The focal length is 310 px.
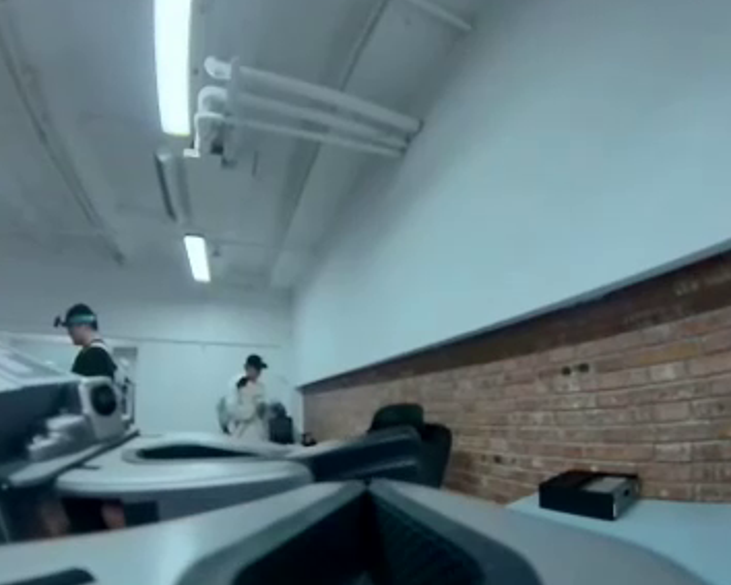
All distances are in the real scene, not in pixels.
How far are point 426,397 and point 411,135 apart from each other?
65.25 inches

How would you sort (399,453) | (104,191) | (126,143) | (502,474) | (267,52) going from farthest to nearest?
1. (104,191)
2. (126,143)
3. (267,52)
4. (502,474)
5. (399,453)

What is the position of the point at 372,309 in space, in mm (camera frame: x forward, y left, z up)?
(2197, -51, -117)

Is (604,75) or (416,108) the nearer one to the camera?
(604,75)

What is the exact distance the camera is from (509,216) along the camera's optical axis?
1.135 metres

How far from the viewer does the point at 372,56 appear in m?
1.690

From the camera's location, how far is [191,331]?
4207mm

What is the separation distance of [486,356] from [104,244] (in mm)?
5232

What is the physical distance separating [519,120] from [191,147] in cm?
194.4

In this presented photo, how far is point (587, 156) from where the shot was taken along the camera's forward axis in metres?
0.835

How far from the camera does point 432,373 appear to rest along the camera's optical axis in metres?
1.680

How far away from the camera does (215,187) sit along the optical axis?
87.63 inches

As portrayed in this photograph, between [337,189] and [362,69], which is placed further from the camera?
[337,189]

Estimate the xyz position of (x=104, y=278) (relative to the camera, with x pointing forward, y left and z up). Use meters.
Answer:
(3.947, 3.955, 0.310)

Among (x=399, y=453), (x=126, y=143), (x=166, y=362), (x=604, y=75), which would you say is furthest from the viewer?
(x=166, y=362)

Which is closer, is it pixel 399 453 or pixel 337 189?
pixel 399 453

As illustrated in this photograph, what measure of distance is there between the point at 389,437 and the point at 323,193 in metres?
3.013

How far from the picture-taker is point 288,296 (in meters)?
4.900

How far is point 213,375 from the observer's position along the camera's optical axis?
4.130 m

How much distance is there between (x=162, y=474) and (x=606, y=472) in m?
1.170

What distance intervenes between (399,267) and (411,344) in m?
0.492

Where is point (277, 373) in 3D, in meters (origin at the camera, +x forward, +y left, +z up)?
(4.466, 1.333, -1.197)

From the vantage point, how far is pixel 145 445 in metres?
0.130
